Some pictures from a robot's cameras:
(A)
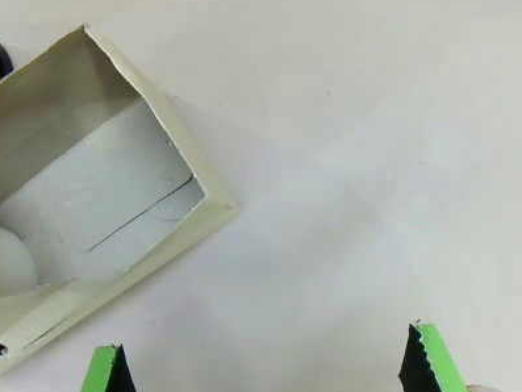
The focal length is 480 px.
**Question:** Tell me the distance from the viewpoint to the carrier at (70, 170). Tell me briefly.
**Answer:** Around 25.3 cm.

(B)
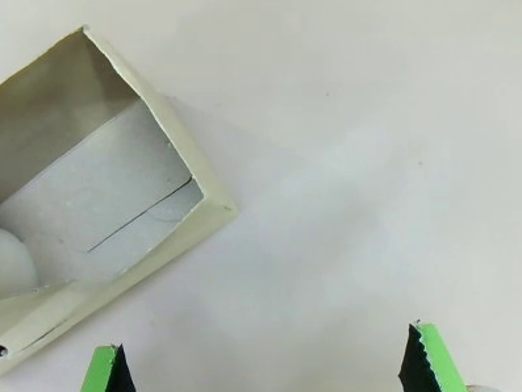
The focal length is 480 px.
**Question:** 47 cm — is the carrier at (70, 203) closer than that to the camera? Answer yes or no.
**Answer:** yes

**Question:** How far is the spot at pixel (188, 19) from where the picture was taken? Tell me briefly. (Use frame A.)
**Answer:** Maybe 25.9 cm.

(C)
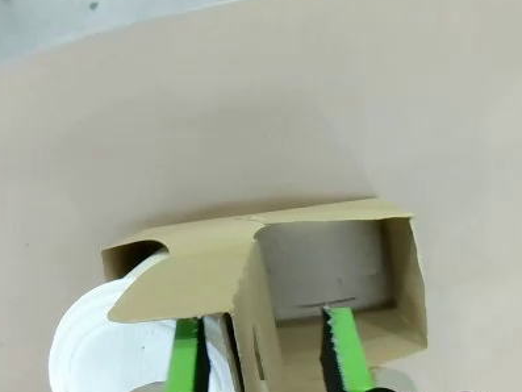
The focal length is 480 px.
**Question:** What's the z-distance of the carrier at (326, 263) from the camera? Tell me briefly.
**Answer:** The carrier at (326, 263) sits about 34.8 cm away.

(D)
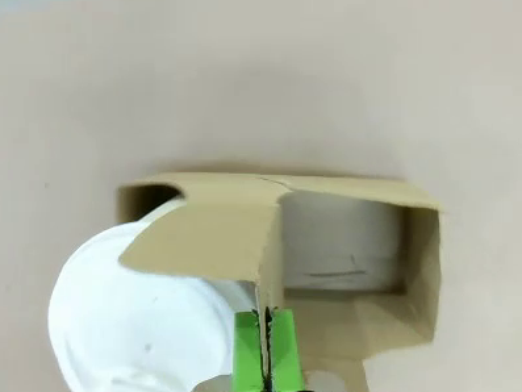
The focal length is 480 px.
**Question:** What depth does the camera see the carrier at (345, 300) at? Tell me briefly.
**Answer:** Close to 33.5 cm.

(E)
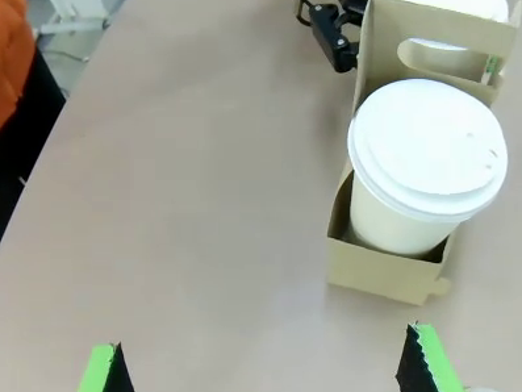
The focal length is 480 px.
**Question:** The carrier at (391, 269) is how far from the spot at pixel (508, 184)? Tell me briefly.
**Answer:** Close to 18.0 cm.

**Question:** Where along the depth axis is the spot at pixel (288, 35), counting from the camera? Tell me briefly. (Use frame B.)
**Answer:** Around 25.2 cm.

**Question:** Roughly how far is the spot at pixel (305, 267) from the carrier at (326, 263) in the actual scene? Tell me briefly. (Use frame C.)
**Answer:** approx 1.6 cm

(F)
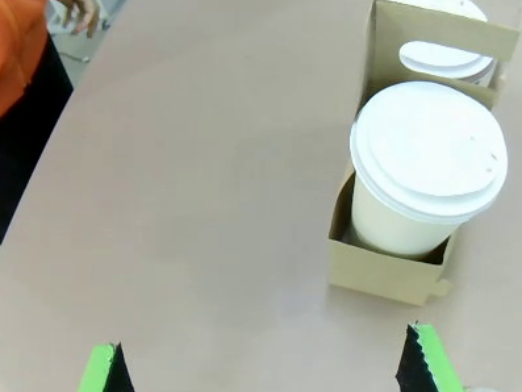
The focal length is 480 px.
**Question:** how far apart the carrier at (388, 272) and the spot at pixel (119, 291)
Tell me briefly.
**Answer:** Approximately 24.1 cm.

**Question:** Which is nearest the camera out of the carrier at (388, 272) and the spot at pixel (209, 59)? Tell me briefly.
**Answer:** Going with the carrier at (388, 272).

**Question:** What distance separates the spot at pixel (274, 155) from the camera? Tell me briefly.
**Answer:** About 47.0 cm from the camera.

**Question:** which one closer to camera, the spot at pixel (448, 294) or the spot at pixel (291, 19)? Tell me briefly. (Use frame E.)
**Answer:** I'd say the spot at pixel (448, 294).

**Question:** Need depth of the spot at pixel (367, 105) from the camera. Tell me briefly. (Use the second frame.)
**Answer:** Around 24.4 cm.

